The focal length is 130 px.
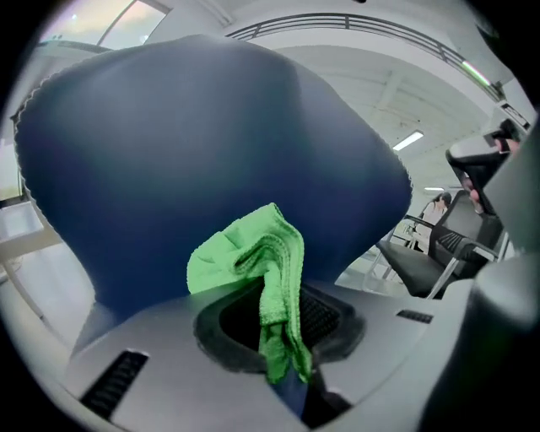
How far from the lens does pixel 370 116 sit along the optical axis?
6.308ft

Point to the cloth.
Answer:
(254, 262)
